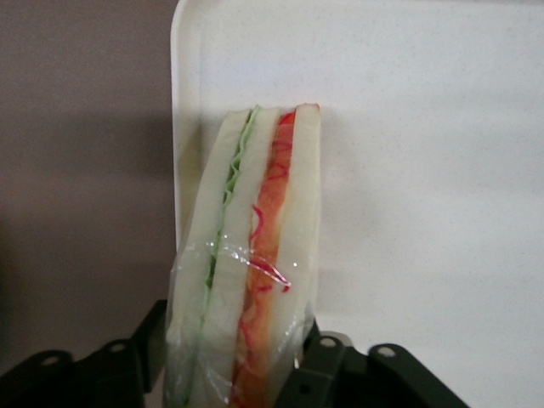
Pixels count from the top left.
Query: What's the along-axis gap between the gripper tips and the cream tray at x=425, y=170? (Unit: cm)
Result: 2.0
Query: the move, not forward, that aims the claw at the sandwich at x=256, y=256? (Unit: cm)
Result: 0.5 right and 4.0 up
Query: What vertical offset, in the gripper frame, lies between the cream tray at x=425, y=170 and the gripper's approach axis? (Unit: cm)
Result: 7.0 up
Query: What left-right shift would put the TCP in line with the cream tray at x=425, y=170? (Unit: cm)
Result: 9.1 right
